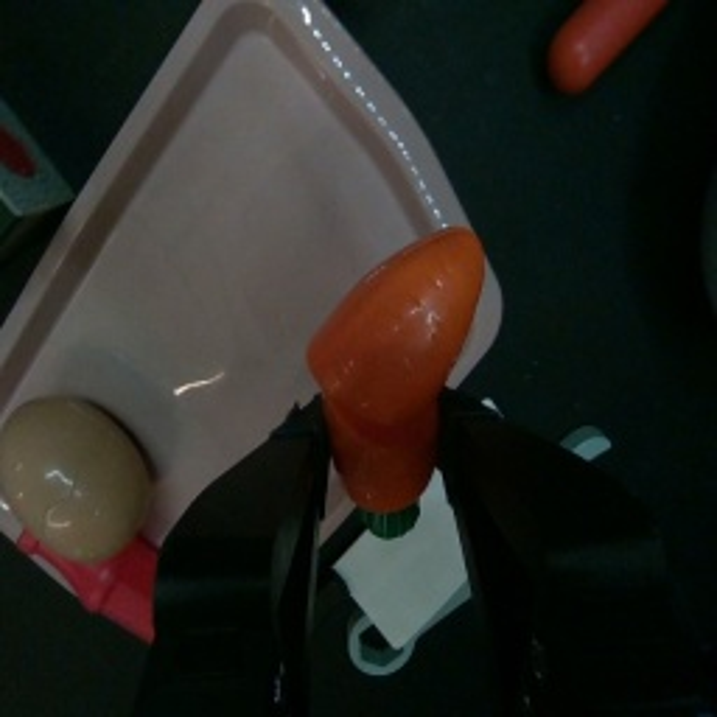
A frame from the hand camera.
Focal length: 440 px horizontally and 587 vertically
camera to the pink plate at 197,253 distance pls
(A) 4 inches
(B) 2 inches
(C) 12 inches
(D) 7 inches
Answer:
D
Determine the distance from the surface at 169,460 to the pink plate at 197,253.
Answer:
3 inches
Can you estimate how far the surface at 287,309 is from the surface at 460,217?
(A) 9 inches
(B) 2 inches
(C) 5 inches
(D) 3 inches
Answer:
D
is the surface at 287,309 closer than 10 inches to the camera
(A) No
(B) Yes
Answer:
B
please estimate depth for the surface at 169,460
(A) 12 inches
(B) 5 inches
(C) 8 inches
(D) 19 inches
Answer:
C
